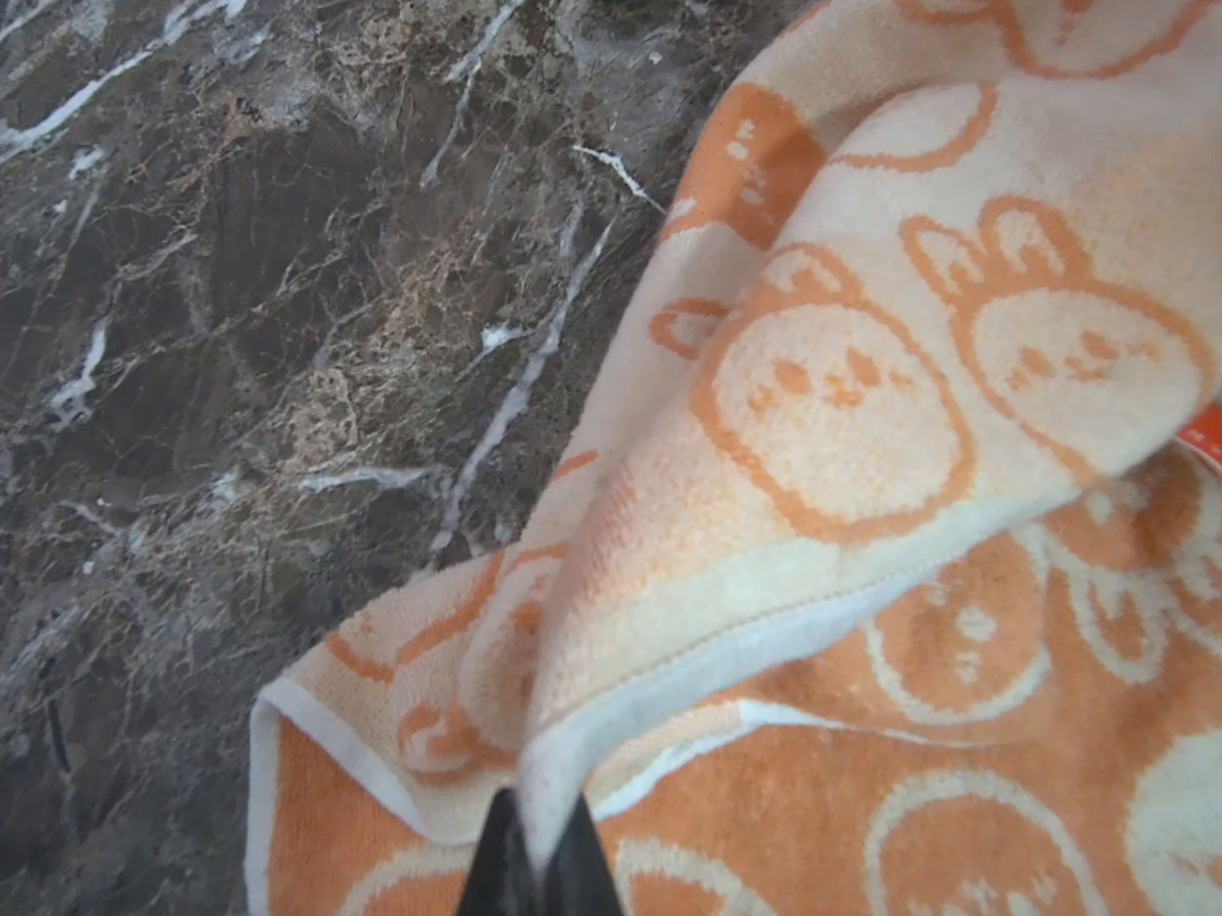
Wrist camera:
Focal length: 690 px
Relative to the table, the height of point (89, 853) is 0 mm.
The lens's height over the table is 175 mm.
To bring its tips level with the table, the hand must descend 70 mm.
